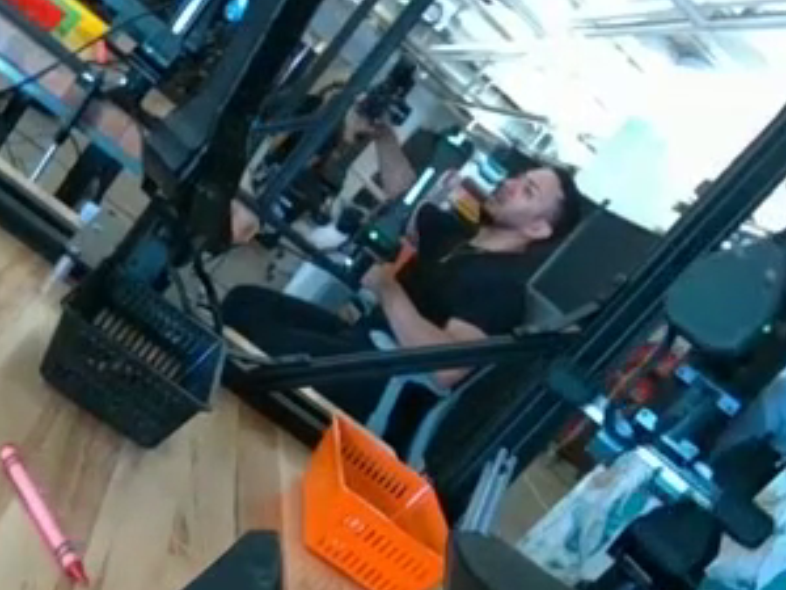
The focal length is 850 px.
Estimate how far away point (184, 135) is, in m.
0.668
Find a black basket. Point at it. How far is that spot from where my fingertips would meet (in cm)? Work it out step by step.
Where the fingertips would meet: pixel (376, 574), depth ~ 11.0 cm
Black basket: pixel (129, 363), depth ~ 52.7 cm
Forward = object depth - fingertip depth = 52.7 - 11.0 = 41.7 cm
Right of the fingertips ~ -11.4 cm
Down from the fingertips ~ -5.8 cm
Straight-line distance = sqrt(forward**2 + right**2 + down**2) = sqrt(41.7**2 + (-11.4)**2 + (-5.8)**2) = 43.6 cm
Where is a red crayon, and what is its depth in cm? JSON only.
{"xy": [61, 546], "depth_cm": 41.2}
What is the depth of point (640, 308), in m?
0.741
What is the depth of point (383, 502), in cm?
73.1
